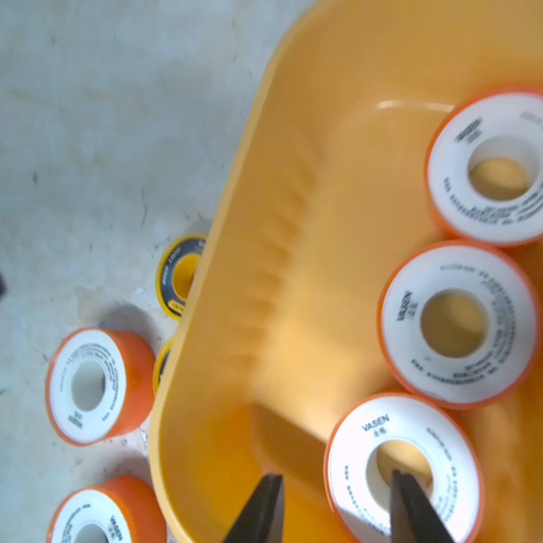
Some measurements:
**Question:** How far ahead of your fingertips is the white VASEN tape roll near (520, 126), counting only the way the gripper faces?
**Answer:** The white VASEN tape roll near (520, 126) is 109mm ahead.

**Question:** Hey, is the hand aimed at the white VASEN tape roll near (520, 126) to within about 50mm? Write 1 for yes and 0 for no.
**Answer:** 0

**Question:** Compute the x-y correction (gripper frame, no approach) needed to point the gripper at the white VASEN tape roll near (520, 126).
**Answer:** To center the white VASEN tape roll near (520, 126) on the tool axis, the gripper moves 88mm to the right and 84mm up.

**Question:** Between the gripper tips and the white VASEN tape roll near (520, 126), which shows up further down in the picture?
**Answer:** In the picture, the gripper tips appear further down.

